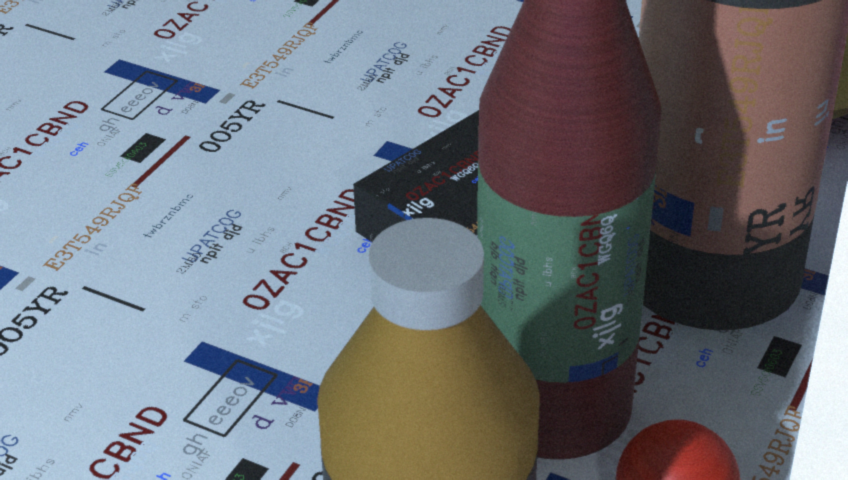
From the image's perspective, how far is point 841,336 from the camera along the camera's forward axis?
1.113ft

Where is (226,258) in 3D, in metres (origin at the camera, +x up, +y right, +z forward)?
(-0.008, -0.084, 0.688)

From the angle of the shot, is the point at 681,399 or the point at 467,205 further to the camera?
the point at 467,205

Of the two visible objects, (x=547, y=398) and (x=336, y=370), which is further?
(x=547, y=398)

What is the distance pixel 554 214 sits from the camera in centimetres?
52.3

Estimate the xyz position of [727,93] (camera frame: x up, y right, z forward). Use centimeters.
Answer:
(5.2, 10.9, 57.7)

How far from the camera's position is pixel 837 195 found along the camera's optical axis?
716mm

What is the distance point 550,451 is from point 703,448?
2.75 inches

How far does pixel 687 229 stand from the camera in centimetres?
62.2

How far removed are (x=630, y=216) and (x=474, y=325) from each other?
0.401 feet

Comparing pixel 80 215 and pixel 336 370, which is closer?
pixel 336 370

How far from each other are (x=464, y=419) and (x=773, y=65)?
21.1 cm

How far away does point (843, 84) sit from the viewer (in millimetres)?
775

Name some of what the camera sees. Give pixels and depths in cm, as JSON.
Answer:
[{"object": "bottle", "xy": [428, 371], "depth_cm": 42.2}]

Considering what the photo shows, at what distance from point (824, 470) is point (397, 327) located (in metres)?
0.12

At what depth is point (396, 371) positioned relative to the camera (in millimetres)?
424

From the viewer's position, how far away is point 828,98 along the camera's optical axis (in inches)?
23.42

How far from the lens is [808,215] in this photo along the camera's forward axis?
2.070ft
